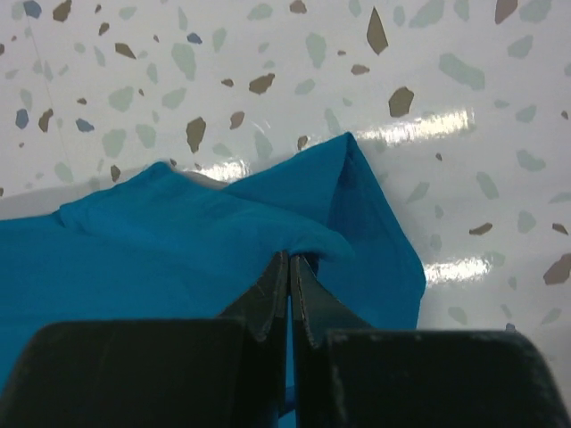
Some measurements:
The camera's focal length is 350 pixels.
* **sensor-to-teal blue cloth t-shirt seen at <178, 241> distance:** 9.6 inches.
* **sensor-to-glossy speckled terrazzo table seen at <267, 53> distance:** 9.1 inches.
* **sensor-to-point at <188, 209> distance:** 9.6 inches.
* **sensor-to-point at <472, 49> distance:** 8.2 inches.
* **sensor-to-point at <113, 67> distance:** 10.0 inches.
